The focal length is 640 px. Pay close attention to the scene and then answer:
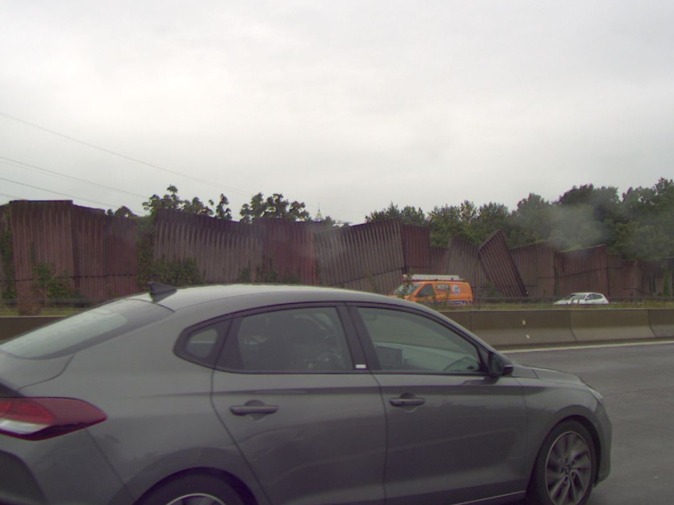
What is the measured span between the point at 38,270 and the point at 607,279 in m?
45.8

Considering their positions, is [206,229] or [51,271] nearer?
[51,271]

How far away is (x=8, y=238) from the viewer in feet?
91.1

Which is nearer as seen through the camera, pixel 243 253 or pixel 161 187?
pixel 243 253

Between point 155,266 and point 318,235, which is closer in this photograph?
point 155,266

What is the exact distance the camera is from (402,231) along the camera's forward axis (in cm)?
4274

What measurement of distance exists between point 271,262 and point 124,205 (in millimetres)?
10291

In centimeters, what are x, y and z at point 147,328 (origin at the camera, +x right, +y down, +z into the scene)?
(-85, 33, 280)

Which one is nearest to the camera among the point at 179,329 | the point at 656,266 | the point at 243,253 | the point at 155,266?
the point at 179,329

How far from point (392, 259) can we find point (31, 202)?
22.3 meters

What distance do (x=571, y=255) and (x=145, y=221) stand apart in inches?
1392

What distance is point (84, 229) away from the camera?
30062 millimetres

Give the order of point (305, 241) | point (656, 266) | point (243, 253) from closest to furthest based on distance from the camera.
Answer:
point (243, 253) < point (305, 241) < point (656, 266)

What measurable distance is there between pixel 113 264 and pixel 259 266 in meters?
8.39

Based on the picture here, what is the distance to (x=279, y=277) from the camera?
121 feet

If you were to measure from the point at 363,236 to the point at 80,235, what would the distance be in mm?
17579

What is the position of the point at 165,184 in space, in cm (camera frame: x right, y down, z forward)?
(-1095, -418, 3988)

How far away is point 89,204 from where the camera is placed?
30.2m

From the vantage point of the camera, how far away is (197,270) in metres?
33.5

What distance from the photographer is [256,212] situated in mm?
36190

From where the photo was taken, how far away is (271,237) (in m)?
36.8

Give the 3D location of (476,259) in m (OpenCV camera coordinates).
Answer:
(9.63, 0.50, 46.99)

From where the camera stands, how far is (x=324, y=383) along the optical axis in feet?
10.6
